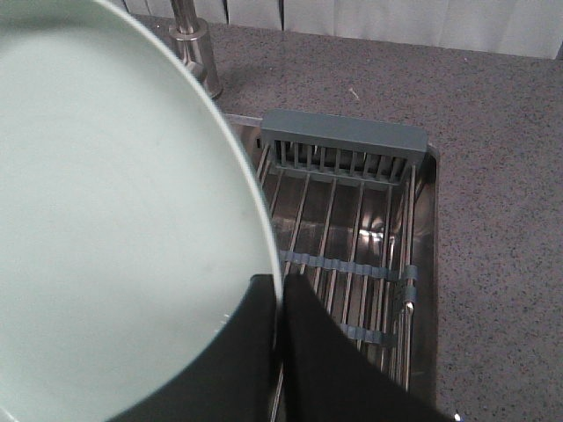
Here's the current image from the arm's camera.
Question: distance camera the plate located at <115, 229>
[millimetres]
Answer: 155

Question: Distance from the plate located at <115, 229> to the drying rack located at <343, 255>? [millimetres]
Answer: 364

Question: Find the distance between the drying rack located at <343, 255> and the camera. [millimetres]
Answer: 491

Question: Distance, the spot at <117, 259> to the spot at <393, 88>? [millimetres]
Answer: 458

